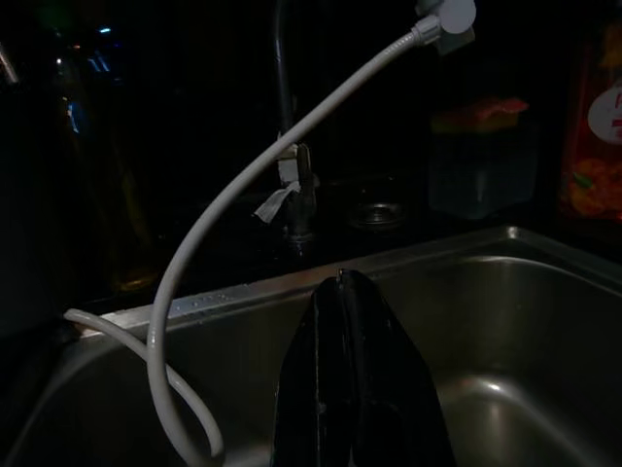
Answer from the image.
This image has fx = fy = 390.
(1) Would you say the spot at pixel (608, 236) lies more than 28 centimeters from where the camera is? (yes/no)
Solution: Yes.
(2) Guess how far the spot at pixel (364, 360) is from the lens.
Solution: 7.2 centimeters.
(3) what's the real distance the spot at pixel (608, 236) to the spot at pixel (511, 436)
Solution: 24.8 centimeters.
